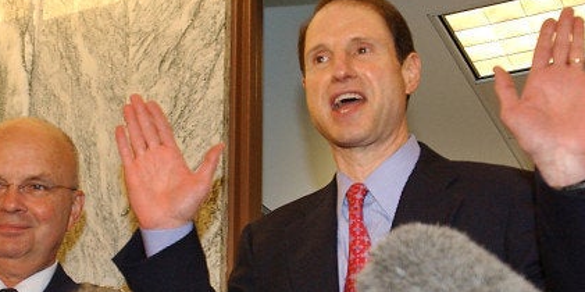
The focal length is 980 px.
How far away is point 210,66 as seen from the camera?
3.40 m

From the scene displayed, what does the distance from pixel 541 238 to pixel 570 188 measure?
0.37 ft

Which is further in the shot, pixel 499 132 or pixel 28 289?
pixel 499 132

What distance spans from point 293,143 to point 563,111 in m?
5.21

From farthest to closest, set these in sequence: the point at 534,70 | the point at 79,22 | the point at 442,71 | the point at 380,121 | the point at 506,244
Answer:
the point at 442,71
the point at 79,22
the point at 380,121
the point at 506,244
the point at 534,70

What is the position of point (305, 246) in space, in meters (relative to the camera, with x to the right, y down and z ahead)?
(0.02, 0.19, 1.81)

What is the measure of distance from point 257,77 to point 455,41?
9.08ft

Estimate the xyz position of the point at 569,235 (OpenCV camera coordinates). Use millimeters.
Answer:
(288, 93, 1035)

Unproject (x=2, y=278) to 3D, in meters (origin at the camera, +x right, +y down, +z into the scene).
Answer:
(-0.73, 0.34, 2.44)

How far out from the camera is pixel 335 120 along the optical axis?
206 centimetres

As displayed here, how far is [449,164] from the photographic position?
185 centimetres

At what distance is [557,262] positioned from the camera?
3.53 ft

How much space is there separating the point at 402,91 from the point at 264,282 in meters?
0.61

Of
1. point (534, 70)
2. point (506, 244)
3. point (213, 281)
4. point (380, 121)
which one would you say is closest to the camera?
point (534, 70)

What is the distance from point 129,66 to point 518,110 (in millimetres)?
2690

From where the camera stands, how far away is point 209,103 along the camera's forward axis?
11.0 feet

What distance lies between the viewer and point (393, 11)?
7.37 feet

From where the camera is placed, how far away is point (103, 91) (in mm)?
3560

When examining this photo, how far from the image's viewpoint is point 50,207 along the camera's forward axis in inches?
100

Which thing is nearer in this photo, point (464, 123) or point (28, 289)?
point (28, 289)

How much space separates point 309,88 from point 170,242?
921 mm

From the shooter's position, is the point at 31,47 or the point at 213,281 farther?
the point at 31,47

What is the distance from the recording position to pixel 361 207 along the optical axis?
73.9 inches
